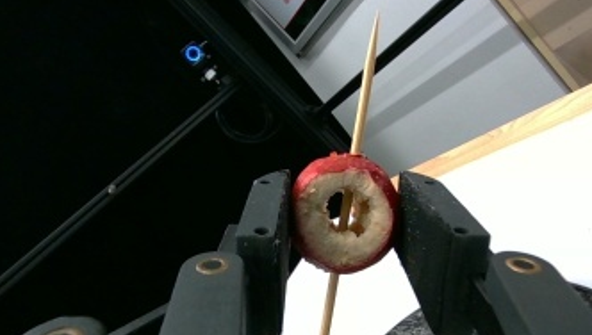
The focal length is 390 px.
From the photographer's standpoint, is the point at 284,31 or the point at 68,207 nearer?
the point at 68,207

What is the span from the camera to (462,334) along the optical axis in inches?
3.01

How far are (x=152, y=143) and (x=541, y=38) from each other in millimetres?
1391

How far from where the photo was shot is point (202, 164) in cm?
147.3

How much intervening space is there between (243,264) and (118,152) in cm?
138.7

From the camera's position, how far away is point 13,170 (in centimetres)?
116.6

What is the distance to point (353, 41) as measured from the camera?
1.622 metres

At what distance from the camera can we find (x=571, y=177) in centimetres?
27.7

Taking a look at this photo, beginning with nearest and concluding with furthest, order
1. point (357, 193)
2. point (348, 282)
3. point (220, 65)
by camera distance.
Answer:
point (357, 193) < point (348, 282) < point (220, 65)

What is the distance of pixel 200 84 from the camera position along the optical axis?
157.2 cm

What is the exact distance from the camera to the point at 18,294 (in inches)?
42.24

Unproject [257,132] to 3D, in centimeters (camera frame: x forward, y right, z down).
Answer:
(164.3, -15.8, -14.4)

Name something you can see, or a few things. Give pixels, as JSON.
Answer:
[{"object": "thin wooden skewer", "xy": [364, 79]}]

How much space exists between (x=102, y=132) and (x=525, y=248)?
1.342 m

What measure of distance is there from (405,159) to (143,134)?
114.8 centimetres

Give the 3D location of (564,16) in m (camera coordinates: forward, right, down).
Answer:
(1.232, 0.871, -0.489)

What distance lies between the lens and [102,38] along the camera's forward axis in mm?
1414

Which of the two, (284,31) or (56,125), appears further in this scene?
(284,31)
